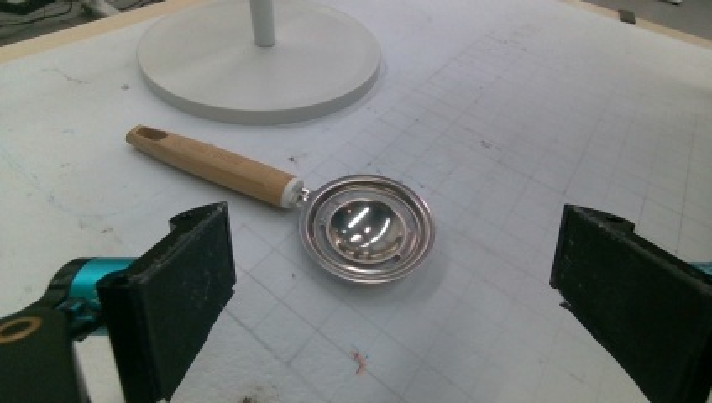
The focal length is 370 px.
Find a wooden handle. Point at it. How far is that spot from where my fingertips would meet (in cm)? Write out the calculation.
Where the fingertips would meet: at (387, 225), depth ≈ 11.4 cm
Wooden handle: at (247, 177), depth ≈ 20.8 cm
Forward = object depth - fingertip depth = 20.8 - 11.4 = 9.4 cm
Right of the fingertips ≈ -7.2 cm
Down from the fingertips ≈ -2.1 cm
Straight-line distance = √(forward² + right² + down²) = √(9.4² + (-7.2)² + (-2.1)²) = 12.0 cm
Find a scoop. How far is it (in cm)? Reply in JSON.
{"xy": [366, 229], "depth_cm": 20.0}
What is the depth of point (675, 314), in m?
0.062
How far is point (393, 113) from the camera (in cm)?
29.3
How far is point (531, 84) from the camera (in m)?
0.345
